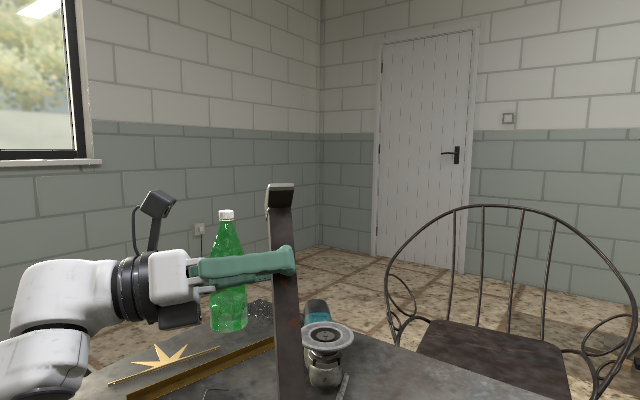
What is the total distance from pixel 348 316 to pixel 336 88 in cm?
232.0

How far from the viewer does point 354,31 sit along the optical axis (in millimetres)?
3549

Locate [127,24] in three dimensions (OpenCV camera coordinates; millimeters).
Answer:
(-1163, -1060, 2243)

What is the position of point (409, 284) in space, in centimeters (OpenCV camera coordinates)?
(70.3, 66.4, 291.5)

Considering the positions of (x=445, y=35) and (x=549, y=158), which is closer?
(x=549, y=158)

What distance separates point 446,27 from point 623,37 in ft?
3.88

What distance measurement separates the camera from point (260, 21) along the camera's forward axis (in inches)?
122.42

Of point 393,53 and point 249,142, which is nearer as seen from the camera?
point 249,142

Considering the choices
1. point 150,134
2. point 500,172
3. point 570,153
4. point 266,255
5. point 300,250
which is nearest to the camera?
point 266,255

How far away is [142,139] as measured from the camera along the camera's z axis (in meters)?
2.38

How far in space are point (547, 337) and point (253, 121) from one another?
101.30 inches

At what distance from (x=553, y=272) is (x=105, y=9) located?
137.00 inches

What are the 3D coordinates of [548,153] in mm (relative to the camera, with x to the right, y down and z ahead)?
(1684, -343, 2735)

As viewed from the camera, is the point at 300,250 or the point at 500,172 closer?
the point at 500,172

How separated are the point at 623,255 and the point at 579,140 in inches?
33.10

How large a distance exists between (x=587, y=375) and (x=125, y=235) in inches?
103.89

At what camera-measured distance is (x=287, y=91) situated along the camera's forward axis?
3457 millimetres

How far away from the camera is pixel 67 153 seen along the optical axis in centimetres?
212.1

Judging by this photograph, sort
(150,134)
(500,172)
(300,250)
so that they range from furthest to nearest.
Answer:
(300,250)
(500,172)
(150,134)

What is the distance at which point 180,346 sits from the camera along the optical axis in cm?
80.3

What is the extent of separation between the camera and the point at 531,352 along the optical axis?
114.3 cm

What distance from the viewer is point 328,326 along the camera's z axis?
69.7cm

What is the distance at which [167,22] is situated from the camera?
2448mm
